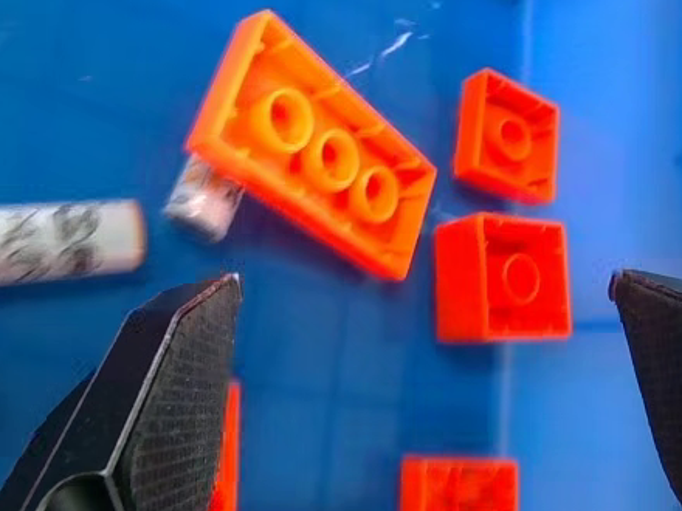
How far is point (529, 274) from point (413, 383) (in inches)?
1.76

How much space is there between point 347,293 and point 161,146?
60 millimetres

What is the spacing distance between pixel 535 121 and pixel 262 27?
0.319 ft

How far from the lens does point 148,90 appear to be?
14.1 cm

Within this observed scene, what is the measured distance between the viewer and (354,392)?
0.519ft

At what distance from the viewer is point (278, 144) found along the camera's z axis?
0.440 feet

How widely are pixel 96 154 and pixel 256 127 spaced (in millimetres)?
35

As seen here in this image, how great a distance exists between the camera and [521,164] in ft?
0.616

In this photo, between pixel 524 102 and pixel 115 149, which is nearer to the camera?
pixel 115 149

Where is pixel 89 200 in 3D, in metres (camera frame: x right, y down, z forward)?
(-0.054, -0.012, 0.129)

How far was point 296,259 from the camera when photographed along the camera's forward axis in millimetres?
155

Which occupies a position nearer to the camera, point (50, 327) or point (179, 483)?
point (179, 483)

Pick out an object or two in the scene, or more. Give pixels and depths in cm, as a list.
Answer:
- long orange three-stud brick (312, 166): 14.2 cm

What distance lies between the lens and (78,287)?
125 millimetres

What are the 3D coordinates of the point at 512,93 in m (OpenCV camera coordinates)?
(0.052, -0.049, 0.186)

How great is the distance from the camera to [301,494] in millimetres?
145

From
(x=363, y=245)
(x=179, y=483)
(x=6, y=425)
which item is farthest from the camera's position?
(x=363, y=245)

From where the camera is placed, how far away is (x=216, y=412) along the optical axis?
0.086 metres
